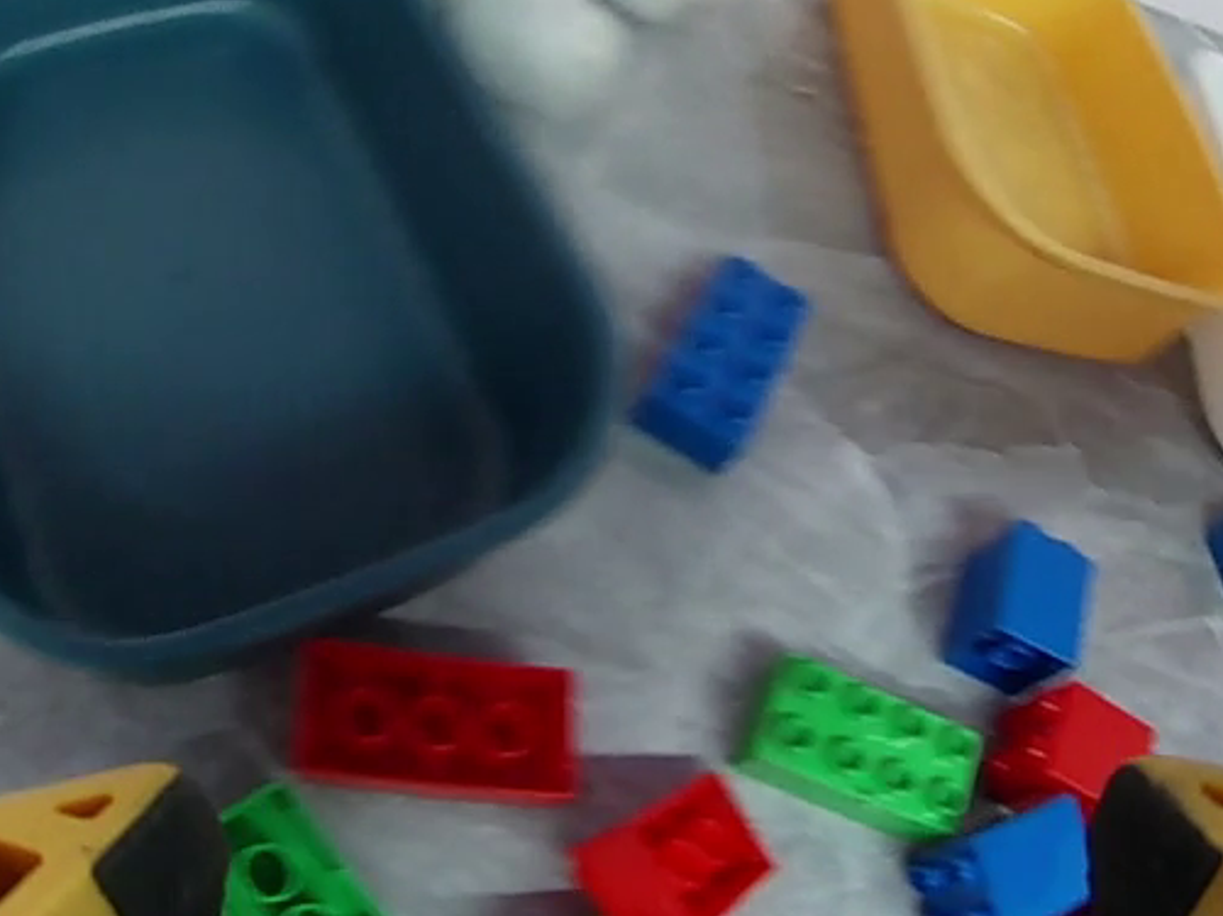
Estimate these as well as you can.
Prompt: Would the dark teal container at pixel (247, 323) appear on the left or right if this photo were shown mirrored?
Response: right

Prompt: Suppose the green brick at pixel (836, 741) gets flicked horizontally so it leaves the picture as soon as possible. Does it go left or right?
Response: right

